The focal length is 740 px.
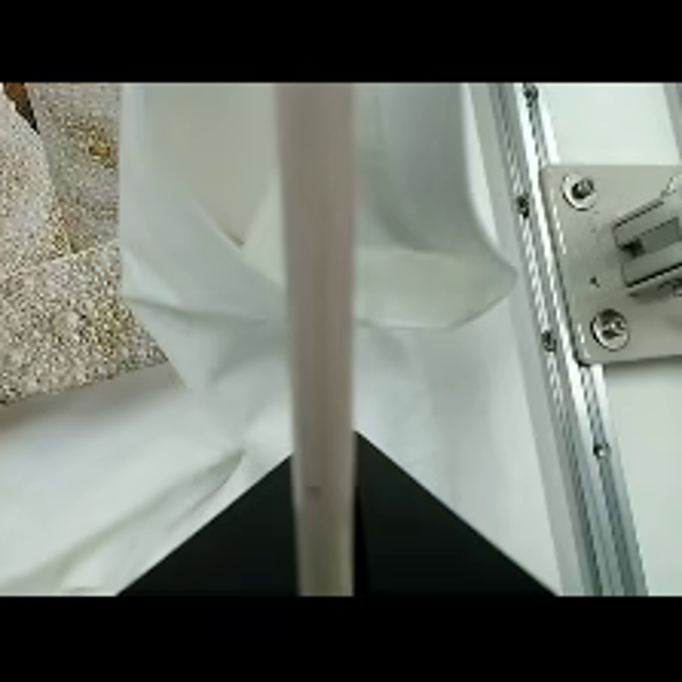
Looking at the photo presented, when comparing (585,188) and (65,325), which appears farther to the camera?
(585,188)

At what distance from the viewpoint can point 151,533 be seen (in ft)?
0.902

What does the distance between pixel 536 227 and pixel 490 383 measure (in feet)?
0.269

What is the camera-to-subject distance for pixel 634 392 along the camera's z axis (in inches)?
14.83

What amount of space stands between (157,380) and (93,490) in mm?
48

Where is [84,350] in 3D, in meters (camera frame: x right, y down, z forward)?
(-0.093, 0.003, 0.263)

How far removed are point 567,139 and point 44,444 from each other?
0.987 ft

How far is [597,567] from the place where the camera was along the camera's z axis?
34.2 centimetres

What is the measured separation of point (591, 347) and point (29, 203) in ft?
0.842

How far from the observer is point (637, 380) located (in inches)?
14.91

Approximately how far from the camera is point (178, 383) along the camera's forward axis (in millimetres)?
291

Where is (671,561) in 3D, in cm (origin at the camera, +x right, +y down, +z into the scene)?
(16.1, 10.8, 36.2)

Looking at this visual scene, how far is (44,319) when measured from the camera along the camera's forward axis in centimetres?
26.0

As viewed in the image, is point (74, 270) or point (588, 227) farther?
point (588, 227)

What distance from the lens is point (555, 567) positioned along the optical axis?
1.109ft

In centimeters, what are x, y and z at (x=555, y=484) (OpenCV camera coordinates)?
(10.1, 6.8, 34.8)

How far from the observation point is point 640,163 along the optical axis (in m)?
0.410

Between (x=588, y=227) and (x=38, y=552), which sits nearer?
(x=38, y=552)

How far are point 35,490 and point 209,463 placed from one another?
65 mm

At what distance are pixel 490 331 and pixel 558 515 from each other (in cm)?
9.1

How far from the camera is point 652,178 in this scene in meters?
0.395
